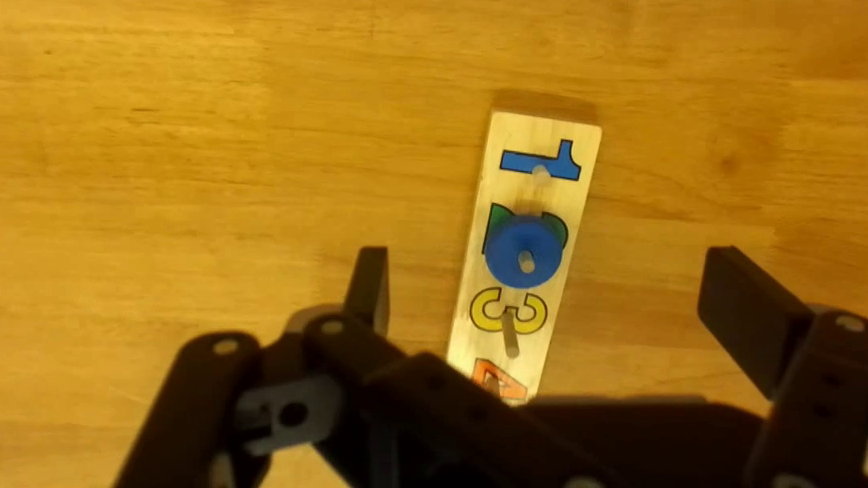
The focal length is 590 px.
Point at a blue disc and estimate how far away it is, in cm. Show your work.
Position in the image: (526, 234)
Endpoints: (493, 275), (554, 231)
Span in pixels = sqrt((554 - 493)^2 + (275 - 231)^2) = 75 px
Real span: about 3.8 cm
Depth = focal length * real span / span in pixels = 590 * 3.8 / 75 = 29.9 cm
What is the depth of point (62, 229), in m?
0.304
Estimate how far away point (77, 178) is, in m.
0.295
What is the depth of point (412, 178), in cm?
29.6
